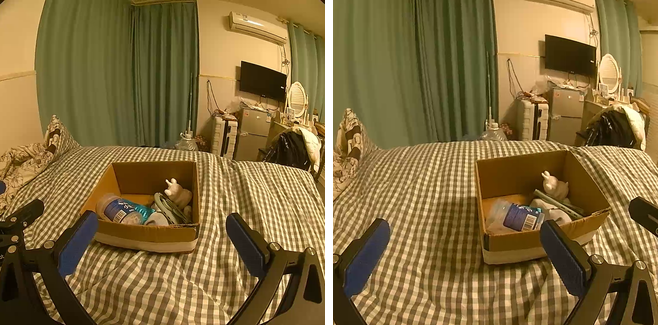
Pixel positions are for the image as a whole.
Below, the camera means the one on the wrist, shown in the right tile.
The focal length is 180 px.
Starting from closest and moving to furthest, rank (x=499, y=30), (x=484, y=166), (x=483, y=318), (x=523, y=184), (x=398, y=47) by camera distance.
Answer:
(x=483, y=318) < (x=484, y=166) < (x=523, y=184) < (x=398, y=47) < (x=499, y=30)

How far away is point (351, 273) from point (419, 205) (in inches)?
14.90

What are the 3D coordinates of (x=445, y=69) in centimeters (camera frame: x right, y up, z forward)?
(-56.2, 114.0, 193.9)

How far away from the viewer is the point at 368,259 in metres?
0.065

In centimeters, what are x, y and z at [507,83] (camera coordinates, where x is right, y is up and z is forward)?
(17.4, 94.7, 204.8)

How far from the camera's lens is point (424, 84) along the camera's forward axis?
6.313 feet

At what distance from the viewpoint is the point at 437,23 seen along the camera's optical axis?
1.641 metres

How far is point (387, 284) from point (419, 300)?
0.067 metres

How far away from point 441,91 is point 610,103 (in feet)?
6.870

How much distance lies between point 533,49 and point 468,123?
126.7cm

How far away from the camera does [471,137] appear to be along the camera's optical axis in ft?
6.886

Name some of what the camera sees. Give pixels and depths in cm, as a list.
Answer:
- wall TV (571, 55): 182.6 cm
- blue label (519, 217): 27.4 cm
- small fridge (566, 114): 183.3 cm
- gray-and-white checked cover (424, 191): 44.1 cm
- white rabbit figurine (554, 185): 39.0 cm
- patterned pillow (352, 135): 43.8 cm

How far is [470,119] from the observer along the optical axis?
224.1 cm

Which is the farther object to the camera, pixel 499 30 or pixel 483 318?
pixel 499 30

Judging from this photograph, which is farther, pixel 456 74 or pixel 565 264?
pixel 456 74

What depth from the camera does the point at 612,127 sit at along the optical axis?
3.800 ft

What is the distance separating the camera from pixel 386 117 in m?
1.160

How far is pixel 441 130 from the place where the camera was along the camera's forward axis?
226.8cm
